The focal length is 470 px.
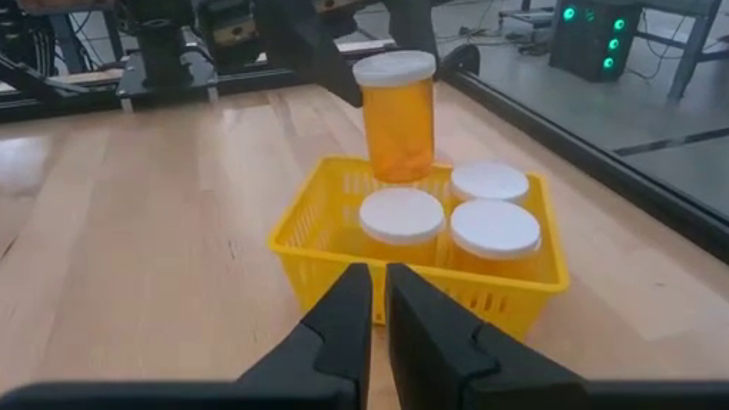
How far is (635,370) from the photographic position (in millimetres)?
251

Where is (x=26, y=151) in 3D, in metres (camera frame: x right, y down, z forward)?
(-0.362, -0.058, 0.475)

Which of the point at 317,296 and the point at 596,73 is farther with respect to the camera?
the point at 596,73

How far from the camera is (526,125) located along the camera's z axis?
0.505 m

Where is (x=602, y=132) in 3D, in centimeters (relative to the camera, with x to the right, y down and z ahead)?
(132.5, -40.4, 268.2)

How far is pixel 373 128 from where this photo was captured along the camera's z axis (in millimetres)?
265

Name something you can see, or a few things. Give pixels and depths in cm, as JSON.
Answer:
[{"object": "basket", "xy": [497, 294], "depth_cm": 22.9}]

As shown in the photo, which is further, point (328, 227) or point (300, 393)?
point (328, 227)

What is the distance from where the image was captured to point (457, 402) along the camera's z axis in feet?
0.216

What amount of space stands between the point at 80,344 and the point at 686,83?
3895mm

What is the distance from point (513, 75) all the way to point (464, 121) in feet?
10.801

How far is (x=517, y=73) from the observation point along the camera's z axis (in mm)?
3582

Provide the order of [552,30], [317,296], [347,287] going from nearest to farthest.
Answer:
1. [347,287]
2. [317,296]
3. [552,30]

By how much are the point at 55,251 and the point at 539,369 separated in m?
0.370

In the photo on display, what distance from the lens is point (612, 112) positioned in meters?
2.937

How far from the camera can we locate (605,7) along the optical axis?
3.238 meters

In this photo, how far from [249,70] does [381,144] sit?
1.415 ft

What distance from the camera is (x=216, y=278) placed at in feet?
1.012
